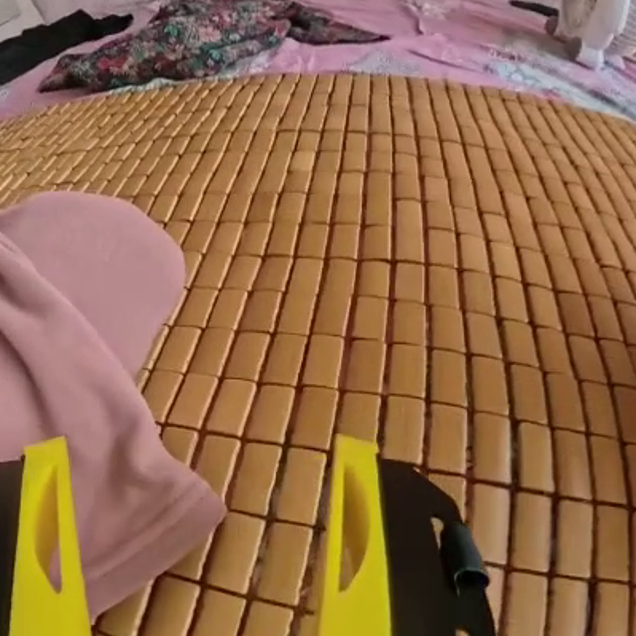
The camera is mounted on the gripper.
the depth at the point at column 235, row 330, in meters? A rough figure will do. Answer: It's roughly 0.31 meters from the lens.
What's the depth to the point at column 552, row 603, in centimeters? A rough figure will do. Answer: 19 centimeters or so.
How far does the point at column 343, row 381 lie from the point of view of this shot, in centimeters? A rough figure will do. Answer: Roughly 27 centimeters from the viewpoint.
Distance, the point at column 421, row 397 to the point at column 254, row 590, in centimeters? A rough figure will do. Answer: Around 14 centimeters.
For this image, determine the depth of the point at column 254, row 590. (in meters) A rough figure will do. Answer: It's about 0.19 meters away.
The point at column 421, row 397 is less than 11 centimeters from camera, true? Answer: No.
